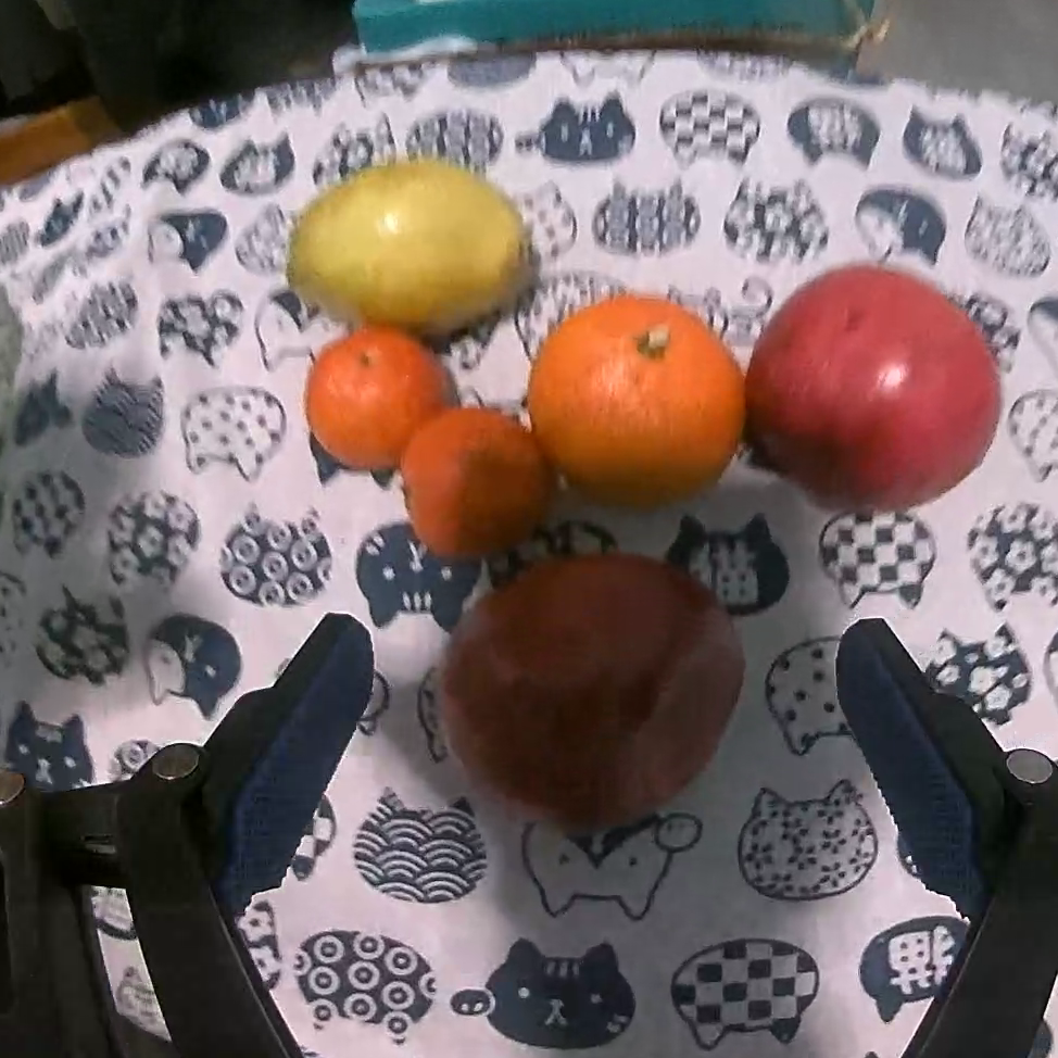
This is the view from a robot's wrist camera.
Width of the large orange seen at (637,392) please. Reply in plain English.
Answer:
roughly 2.2 in
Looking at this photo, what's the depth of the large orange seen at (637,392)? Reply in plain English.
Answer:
The depth is 6.7 in.
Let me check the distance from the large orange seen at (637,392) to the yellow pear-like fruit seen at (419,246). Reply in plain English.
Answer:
Looks like 3.1 in.
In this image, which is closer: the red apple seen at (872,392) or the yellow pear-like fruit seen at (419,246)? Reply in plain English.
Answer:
Going with the red apple.
